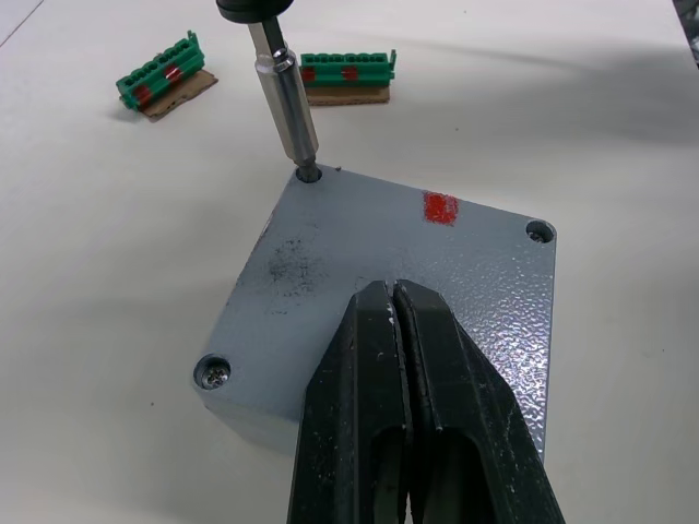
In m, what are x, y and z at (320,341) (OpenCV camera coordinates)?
(-0.006, 0.017, 0.092)

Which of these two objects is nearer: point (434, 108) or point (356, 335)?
point (356, 335)

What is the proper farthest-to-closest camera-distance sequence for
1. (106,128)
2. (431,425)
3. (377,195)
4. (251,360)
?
(106,128), (377,195), (251,360), (431,425)

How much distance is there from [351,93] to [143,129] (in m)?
0.099

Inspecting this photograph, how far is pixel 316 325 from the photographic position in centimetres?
9.5

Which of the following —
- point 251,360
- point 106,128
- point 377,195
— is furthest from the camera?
point 106,128

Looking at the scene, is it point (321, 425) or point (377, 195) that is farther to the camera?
point (377, 195)

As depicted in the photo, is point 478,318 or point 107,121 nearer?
point 478,318

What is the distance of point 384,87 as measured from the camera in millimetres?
211

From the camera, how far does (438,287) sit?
0.102 metres

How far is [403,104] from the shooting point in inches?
8.39

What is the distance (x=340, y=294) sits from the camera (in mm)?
100

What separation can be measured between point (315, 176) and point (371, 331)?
0.053 meters

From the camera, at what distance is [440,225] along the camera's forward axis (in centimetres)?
11.1

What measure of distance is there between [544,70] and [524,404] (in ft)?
0.685

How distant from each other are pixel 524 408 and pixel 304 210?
6.9 centimetres

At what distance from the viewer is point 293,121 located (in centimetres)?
11.6

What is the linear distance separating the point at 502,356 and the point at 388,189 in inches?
2.08

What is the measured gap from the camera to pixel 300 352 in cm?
9.1

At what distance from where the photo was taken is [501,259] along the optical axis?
0.108 m

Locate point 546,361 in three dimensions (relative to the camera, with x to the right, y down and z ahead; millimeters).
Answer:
(43, 22, 94)

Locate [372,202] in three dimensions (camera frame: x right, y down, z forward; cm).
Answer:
(0.6, -1.5, 11.6)
